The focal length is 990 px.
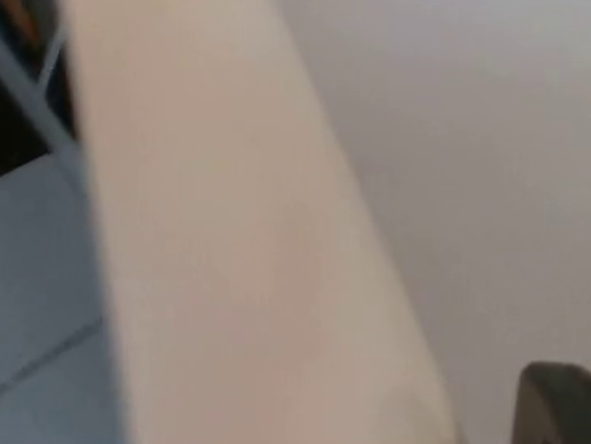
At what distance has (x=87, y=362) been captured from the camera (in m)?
0.237

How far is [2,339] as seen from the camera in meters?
0.234

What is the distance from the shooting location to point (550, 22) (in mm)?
268

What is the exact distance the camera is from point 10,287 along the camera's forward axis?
0.777 feet

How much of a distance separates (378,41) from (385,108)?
0.019m

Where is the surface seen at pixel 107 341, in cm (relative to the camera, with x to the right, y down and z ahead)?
(-4.6, 2.9, 23.9)

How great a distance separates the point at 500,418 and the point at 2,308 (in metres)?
0.128

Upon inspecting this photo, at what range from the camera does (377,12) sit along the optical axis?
10.72 inches

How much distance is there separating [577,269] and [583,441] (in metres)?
0.175

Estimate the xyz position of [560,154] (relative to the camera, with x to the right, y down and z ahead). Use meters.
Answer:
(0.069, -0.018, 0.267)

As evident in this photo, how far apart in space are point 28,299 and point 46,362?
0.016 m

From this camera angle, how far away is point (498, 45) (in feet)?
0.883

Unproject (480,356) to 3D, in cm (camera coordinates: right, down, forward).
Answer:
(4.7, 3.4, 26.2)

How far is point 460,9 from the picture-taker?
27.0cm

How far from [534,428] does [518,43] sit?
17.9 centimetres

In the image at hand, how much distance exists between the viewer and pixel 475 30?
270 millimetres

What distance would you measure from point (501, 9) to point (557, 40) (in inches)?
0.65

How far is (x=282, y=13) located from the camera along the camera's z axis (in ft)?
0.884
